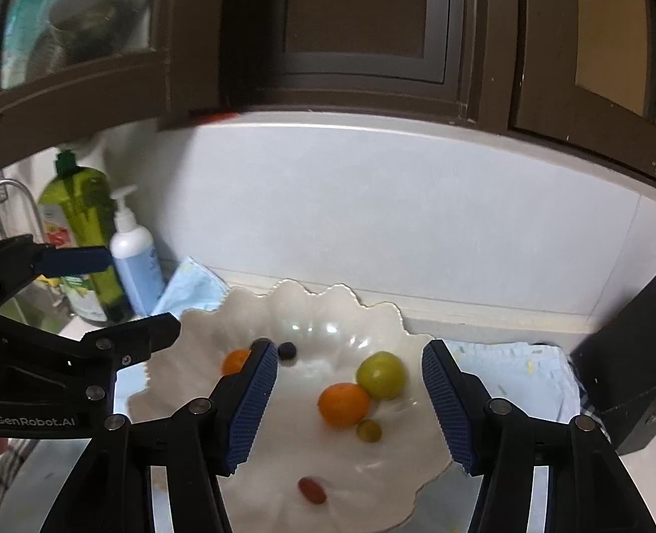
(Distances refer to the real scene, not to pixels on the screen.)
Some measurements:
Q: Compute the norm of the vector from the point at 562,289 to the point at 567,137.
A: 19.0 centimeters
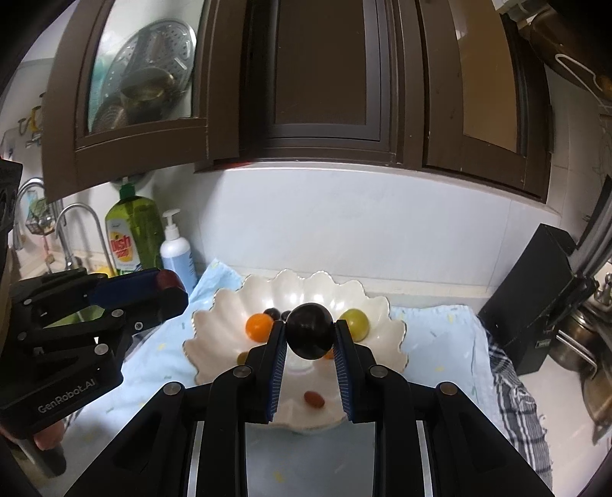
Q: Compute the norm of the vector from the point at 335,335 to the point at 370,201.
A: 29.0 centimeters
